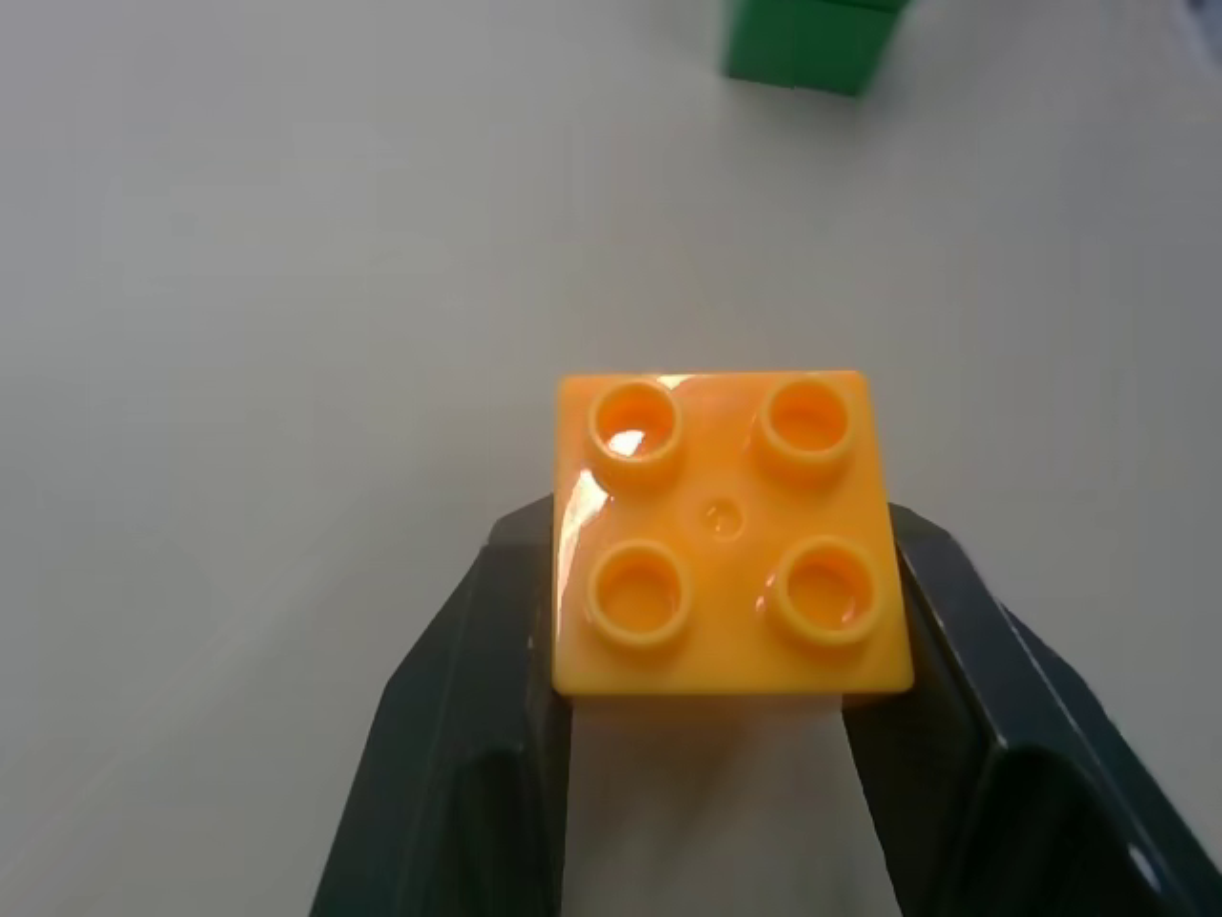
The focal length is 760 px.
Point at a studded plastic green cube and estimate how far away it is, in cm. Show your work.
Pixel: (787, 42)
Endpoints: (728, 47), (884, 47)
Size in the image = 884 − 728 = 156 px
True size ≈ 3.0 cm
Depth = focal length × true size / size in the image = 760 × 3.0 / 156 = 14.6 cm
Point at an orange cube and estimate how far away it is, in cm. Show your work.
Pixel: (722, 543)
Endpoints: (554, 536), (890, 531)
Size in the image = √((890 − 554)² + (536 − 531)²) = 336 px
True size ≈ 3.3 cm
Depth = focal length × true size / size in the image = 760 × 3.3 / 336 = 7.5 cm
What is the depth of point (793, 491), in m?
0.075
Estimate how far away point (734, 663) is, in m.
0.069
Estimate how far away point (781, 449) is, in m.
0.073
